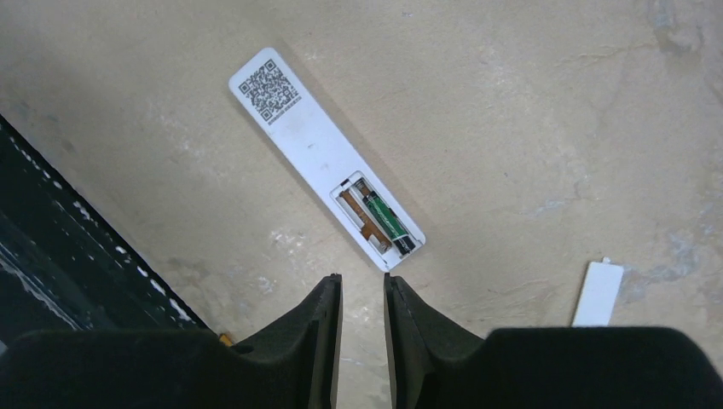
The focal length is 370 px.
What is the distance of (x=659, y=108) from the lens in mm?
232

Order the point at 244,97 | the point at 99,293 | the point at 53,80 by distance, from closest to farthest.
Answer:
the point at 244,97 < the point at 53,80 < the point at 99,293

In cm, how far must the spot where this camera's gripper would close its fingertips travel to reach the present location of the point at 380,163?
10.8

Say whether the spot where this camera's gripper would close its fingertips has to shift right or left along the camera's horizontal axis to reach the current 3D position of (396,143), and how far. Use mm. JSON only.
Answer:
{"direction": "right", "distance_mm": 20}

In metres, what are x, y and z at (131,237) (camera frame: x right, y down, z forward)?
(-0.162, 0.019, 0.251)

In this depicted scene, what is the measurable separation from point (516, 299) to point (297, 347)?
21.9cm

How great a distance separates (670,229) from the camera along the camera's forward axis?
24.5 centimetres

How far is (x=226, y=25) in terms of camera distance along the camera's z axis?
0.226 meters

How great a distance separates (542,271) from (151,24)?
0.980 feet

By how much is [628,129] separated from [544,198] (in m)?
0.068

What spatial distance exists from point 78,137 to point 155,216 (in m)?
0.070

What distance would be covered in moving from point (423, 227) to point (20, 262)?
274 mm

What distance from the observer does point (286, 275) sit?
25.4cm

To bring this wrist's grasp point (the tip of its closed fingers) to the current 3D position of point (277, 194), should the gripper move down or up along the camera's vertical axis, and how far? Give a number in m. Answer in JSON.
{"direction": "up", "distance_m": 0.036}

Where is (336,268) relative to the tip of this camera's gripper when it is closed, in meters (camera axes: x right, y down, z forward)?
(-0.020, 0.014, 0.104)

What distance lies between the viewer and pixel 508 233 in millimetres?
246

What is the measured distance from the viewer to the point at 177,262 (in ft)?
0.831

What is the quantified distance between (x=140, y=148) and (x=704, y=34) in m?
0.361

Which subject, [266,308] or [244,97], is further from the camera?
[266,308]

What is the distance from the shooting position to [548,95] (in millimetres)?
231

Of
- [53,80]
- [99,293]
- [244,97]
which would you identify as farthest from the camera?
[99,293]

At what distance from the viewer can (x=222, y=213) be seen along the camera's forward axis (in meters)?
0.247

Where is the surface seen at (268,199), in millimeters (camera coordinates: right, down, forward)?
(-66, -7, 245)

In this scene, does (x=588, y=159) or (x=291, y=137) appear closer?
(x=291, y=137)

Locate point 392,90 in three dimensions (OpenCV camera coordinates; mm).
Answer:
(15, -75, 232)

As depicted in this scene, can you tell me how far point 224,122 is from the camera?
0.237 m
